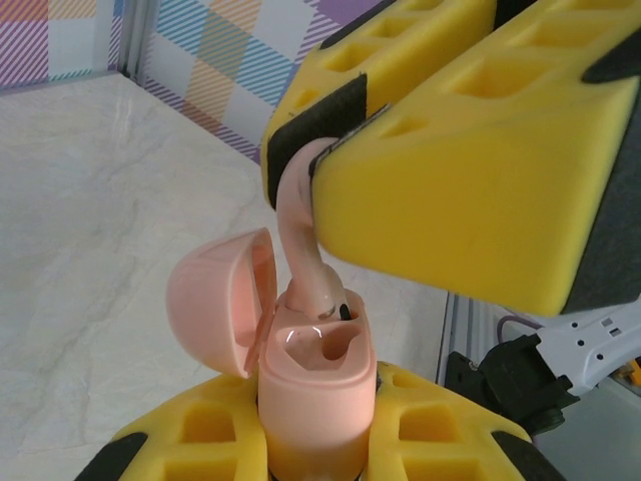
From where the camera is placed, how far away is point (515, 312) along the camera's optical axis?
71.2 centimetres

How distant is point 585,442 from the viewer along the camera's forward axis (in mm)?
566

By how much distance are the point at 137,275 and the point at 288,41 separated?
1.506ft

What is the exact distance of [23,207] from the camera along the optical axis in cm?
42.8

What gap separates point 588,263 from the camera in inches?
2.10

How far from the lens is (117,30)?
0.702 metres

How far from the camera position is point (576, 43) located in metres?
0.053

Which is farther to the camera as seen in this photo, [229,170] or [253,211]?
[229,170]

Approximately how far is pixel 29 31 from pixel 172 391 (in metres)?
0.555

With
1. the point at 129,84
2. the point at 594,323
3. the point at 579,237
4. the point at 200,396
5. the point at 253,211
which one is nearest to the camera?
the point at 579,237

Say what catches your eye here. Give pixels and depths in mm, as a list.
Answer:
- earbud [294, 225]: 65 mm
- open case [309, 381]: 58 mm

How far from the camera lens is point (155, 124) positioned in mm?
646

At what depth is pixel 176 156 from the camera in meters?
0.612

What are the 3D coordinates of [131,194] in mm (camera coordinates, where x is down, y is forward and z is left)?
(-61, 514, 240)

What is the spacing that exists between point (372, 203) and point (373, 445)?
36 mm

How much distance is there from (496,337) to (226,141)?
2.016 feet

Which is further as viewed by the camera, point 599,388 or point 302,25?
point 599,388

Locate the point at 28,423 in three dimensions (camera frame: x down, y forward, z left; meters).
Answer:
(0.139, 0.299, 0.220)
